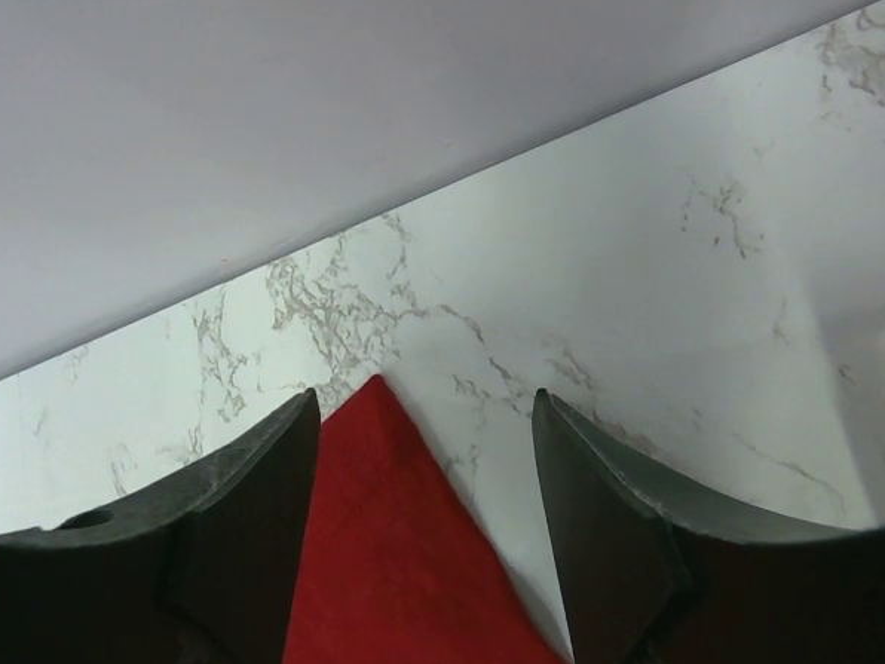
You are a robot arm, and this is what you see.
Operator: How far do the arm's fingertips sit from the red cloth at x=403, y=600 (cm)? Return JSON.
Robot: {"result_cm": 5.8}
